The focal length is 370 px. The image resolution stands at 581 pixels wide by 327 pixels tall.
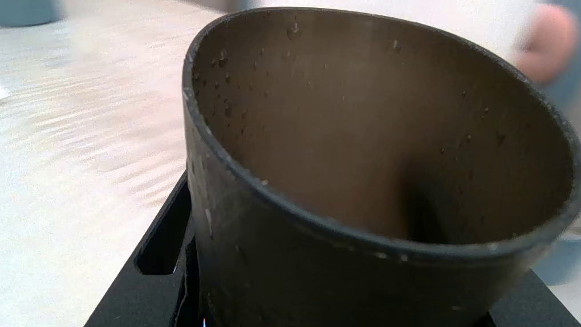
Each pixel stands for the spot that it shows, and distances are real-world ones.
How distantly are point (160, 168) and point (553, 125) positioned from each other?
33.0 centimetres

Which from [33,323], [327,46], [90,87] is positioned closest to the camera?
[327,46]

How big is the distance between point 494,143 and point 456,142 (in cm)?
1.2

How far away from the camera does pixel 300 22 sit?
0.105 m

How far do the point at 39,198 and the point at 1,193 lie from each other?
33 mm

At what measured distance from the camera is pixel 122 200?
1.019 ft

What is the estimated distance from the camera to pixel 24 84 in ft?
1.504

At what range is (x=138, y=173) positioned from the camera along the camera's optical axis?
0.344 meters

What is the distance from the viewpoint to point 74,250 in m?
0.261

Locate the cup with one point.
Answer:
(365, 196)

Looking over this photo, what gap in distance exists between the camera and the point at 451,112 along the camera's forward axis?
10.5 centimetres

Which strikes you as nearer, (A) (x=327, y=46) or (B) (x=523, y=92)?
(B) (x=523, y=92)

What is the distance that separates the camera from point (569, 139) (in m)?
0.070

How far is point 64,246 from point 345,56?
0.829 feet

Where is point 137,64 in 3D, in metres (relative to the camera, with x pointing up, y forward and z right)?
(0.147, 0.545, -0.228)

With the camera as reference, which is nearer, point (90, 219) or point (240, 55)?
point (240, 55)

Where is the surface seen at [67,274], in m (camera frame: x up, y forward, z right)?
(-0.076, 0.244, -0.153)

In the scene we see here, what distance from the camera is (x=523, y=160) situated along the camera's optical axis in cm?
8.2
